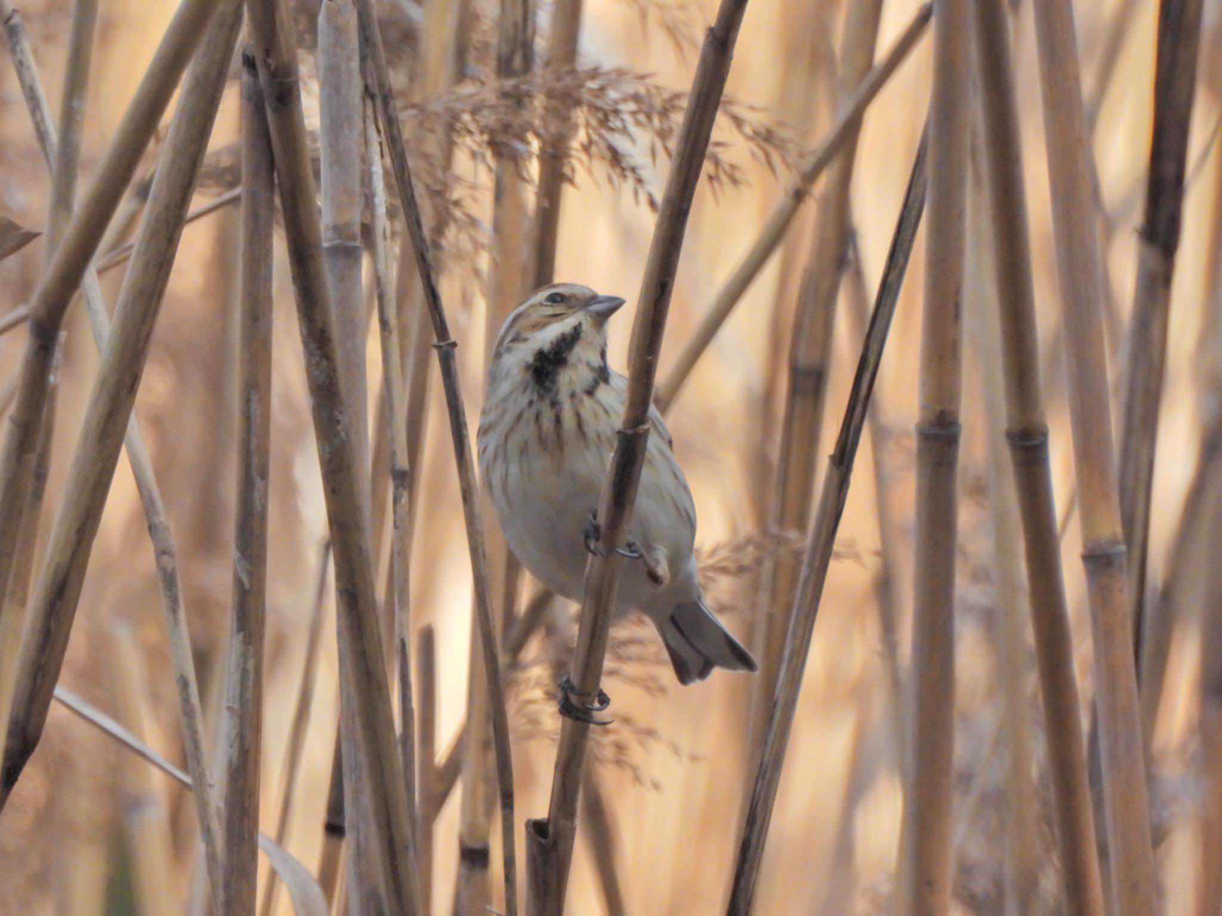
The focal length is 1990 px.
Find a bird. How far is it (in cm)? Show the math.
Position in the image: (572, 466)
Edge pixels: (510, 317), (693, 679)
Span in the image = sqrt((693 - 510)^2 + (679 - 317)^2) = 406 px
Actual span: about 10.7 cm
Depth = focal length * actual span / span in the image = 1990 * 10.7 / 406 = 52.4 cm
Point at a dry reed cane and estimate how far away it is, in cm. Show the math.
Position in the image: (395, 462)
Edge pixels: (370, 101), (425, 901)
Span in the image = sqrt((425 - 370)^2 + (901 - 101)^2) = 802 px
Actual span: about 17.3 cm
Depth = focal length * actual span / span in the image = 1990 * 17.3 / 802 = 42.9 cm
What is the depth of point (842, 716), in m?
0.65
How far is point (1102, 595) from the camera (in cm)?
42.2
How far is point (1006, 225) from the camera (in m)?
0.39
